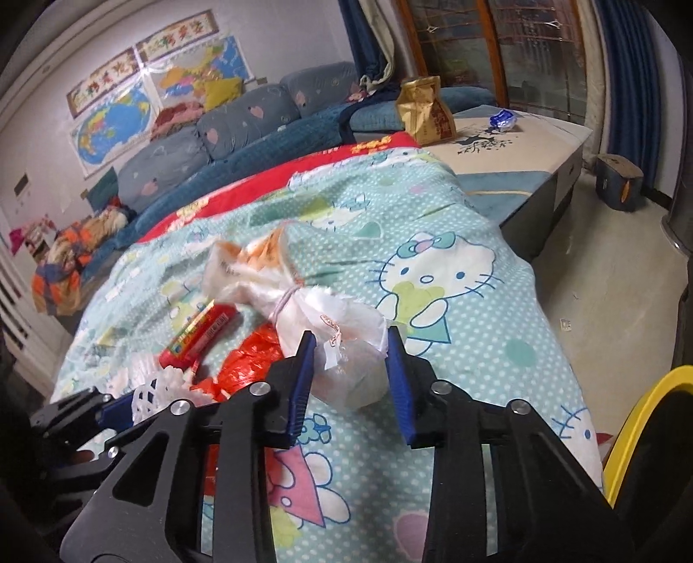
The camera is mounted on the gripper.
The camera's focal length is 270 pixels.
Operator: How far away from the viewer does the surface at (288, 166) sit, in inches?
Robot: Roughly 21.4 in.
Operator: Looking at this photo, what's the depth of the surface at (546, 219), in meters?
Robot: It's 0.720 m away.
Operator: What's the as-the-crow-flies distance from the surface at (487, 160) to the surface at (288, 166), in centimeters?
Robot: I'd say 55.0 cm.
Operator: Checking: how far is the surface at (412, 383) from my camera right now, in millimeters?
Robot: Maybe 81 mm.
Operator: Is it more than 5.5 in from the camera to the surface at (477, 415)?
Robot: No.
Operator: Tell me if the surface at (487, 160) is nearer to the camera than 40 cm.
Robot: No.
